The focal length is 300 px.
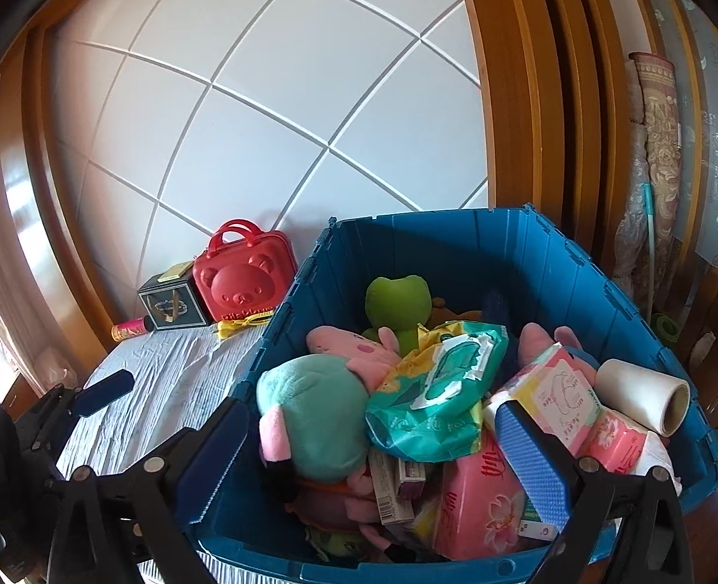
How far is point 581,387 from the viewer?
0.163 meters

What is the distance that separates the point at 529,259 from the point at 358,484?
49.0 cm

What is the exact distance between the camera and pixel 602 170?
624mm

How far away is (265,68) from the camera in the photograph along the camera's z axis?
2.090ft

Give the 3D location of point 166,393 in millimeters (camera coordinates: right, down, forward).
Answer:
(-532, 267, 663)

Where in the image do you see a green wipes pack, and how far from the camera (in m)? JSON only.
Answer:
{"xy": [438, 394], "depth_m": 0.195}

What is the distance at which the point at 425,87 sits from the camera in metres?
0.672

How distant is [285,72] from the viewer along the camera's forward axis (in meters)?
0.650

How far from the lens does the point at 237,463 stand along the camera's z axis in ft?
0.613

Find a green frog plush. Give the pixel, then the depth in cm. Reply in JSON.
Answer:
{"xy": [399, 302], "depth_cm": 52.4}

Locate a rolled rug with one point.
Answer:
(664, 147)

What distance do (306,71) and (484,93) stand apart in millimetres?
474

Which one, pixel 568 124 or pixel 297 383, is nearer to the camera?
pixel 297 383

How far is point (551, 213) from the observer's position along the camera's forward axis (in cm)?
69.4

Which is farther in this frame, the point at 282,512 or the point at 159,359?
the point at 159,359

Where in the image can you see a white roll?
[643,394]

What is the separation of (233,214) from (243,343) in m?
0.400

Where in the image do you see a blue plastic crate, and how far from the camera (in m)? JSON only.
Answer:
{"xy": [540, 258], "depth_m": 0.450}

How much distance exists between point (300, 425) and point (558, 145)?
837 mm

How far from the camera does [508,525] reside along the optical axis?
147 millimetres

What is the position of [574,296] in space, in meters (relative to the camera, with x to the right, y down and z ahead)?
(0.296, 0.001, 0.336)

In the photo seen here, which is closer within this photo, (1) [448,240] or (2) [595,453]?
(2) [595,453]

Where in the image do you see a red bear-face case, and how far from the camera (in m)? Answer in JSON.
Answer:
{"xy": [248, 272], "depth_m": 0.776}
